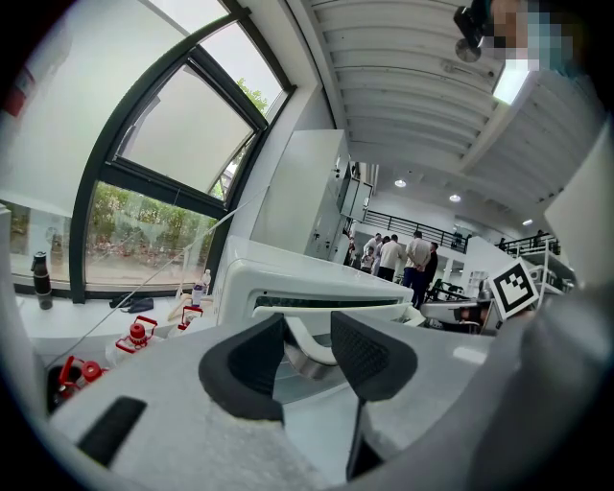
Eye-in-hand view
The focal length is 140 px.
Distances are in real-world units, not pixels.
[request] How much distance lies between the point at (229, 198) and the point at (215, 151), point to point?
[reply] 15.2 in.
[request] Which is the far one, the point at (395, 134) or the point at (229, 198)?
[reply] The point at (395, 134).
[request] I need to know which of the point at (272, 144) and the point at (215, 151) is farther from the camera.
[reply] The point at (272, 144).
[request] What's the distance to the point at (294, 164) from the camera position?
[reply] 36.1 in.
